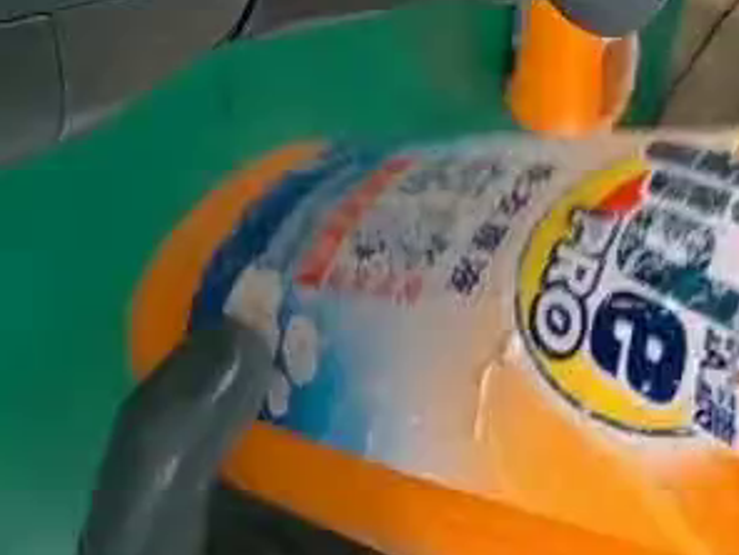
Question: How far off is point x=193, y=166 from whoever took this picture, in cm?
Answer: The z-distance from the camera to point x=193, y=166 is 45.0 cm.

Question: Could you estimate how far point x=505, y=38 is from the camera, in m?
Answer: The depth of point x=505, y=38 is 0.666 m.

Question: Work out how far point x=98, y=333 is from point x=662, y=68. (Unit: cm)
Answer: The distance from point x=98, y=333 to point x=662, y=68 is 63.7 cm.

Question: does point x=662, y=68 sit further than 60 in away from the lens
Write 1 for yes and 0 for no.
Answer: 0

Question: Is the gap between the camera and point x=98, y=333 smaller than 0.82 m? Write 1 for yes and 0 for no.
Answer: 1

